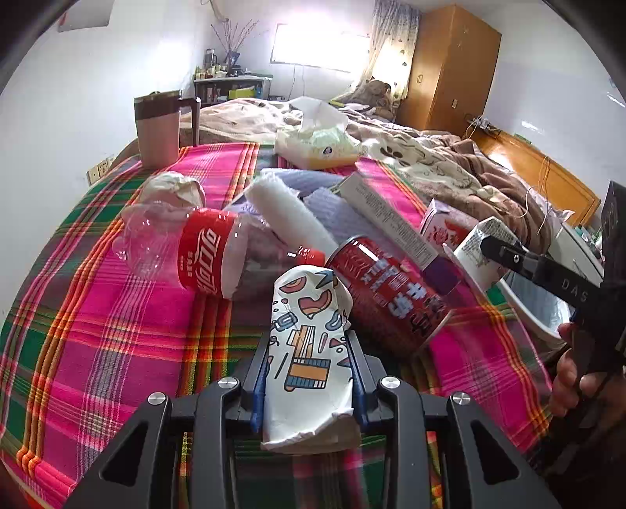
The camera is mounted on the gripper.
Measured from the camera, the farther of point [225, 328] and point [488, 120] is point [488, 120].
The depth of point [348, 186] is 0.199 metres.
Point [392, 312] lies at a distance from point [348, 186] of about 0.119 metres.
